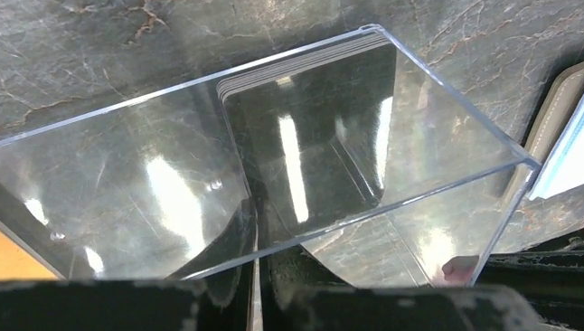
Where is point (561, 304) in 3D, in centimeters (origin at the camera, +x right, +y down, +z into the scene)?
(7.1, 3.7, 10.9)

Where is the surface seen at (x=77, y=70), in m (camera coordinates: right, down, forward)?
(-0.057, -0.025, 0.100)

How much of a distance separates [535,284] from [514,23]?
0.290 ft

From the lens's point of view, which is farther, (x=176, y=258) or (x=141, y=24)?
(x=176, y=258)

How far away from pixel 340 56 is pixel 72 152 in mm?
88

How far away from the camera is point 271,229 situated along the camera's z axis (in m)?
0.11

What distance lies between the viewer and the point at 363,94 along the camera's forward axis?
0.13 m

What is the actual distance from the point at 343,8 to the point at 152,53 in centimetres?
5.6

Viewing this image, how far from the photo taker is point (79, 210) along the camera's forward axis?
0.13 metres

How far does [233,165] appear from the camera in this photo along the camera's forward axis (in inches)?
5.52

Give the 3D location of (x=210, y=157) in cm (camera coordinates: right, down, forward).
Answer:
(-2.9, -0.3, 13.5)

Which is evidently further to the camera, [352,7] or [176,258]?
[176,258]

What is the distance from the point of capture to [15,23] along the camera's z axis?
0.09m

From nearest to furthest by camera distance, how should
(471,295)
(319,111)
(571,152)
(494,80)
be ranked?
(471,295), (319,111), (494,80), (571,152)

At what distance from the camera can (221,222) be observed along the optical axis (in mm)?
163

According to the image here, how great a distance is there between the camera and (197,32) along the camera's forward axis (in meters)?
0.10

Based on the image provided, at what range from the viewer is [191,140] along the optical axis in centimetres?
12.8

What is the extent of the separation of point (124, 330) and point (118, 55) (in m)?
0.09

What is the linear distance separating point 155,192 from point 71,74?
52mm

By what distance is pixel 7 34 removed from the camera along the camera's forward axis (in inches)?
3.43

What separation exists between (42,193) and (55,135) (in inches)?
0.94

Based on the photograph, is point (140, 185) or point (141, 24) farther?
point (140, 185)

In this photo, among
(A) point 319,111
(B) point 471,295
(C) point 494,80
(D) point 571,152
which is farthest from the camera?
(D) point 571,152
